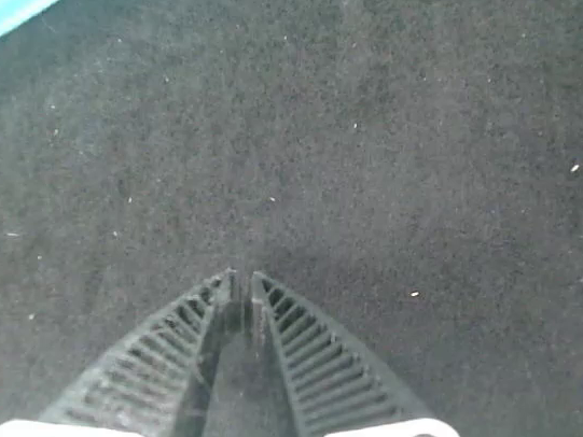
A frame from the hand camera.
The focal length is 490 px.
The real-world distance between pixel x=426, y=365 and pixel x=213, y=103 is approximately 10.5 centimetres.
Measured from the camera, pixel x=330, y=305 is 15.1 centimetres away.
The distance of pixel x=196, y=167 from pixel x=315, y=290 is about 5.4 centimetres.
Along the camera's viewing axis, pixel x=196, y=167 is 15.5 centimetres out.
